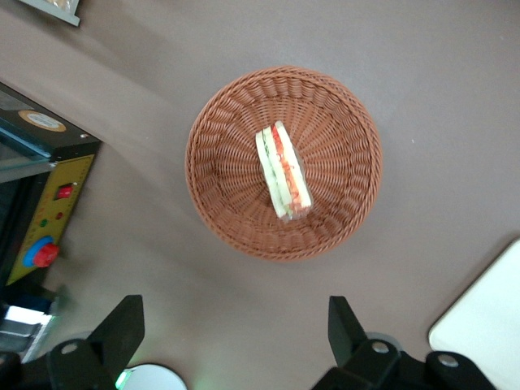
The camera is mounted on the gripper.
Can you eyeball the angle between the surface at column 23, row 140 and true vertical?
~69°
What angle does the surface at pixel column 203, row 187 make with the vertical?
~29°
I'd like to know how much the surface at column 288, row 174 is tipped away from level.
~44°
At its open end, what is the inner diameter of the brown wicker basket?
~27.2 cm
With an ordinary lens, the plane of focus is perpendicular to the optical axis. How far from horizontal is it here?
~15°
